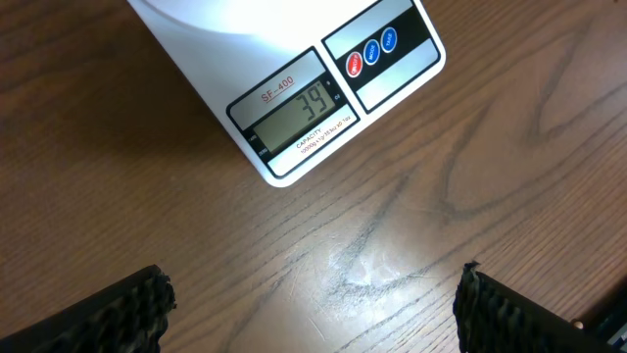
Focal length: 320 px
(1) Is the surface at (533,287) more distant from the camera than 0.2 m?
Options: Yes | No
Solution: Yes
(2) I'd like the distance from the camera to the surface at (317,327).
Options: 0.110 m | 0.472 m | 0.228 m
Solution: 0.228 m
(3) How far apart are the surface at (533,287) and the surface at (207,254) in real space, point to point?
Options: 0.489 m | 0.258 m | 0.136 m
Solution: 0.258 m
(4) From the camera, how far is the surface at (567,298)?
Options: 0.460 m | 0.264 m
Solution: 0.264 m
(5) Is the gap between the camera and the surface at (207,254) smaller than 0.3 m?
Options: Yes | No
Solution: Yes
(6) From where this photo was taken, how far away is the surface at (335,165)?
Options: 0.225 m | 0.126 m
Solution: 0.225 m
